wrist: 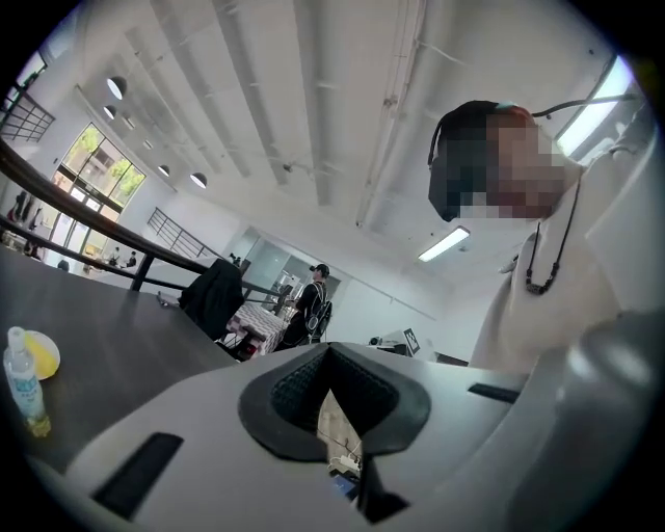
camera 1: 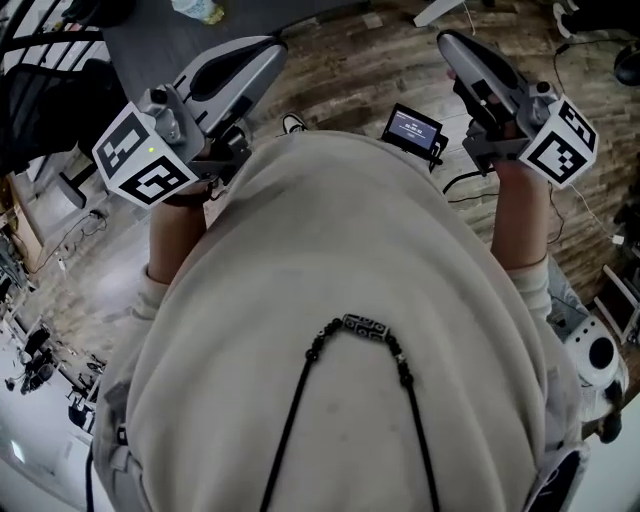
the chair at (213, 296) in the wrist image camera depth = 0.97 meters
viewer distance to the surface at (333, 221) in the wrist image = 4.11 meters
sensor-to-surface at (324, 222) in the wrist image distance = 4.10 meters
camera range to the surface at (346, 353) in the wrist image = 0.09 meters
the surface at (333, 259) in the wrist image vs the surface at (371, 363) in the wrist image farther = The surface at (333, 259) in the wrist image
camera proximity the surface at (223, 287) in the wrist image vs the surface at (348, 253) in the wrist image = The surface at (223, 287) in the wrist image
